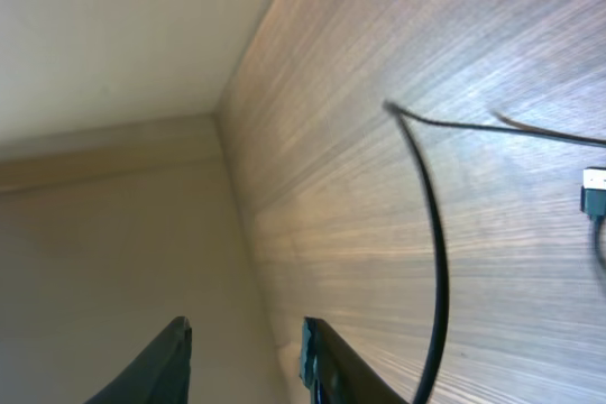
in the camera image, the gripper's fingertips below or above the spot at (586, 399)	above
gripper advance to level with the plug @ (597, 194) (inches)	5.1
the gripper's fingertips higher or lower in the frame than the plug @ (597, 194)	lower
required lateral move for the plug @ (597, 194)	right
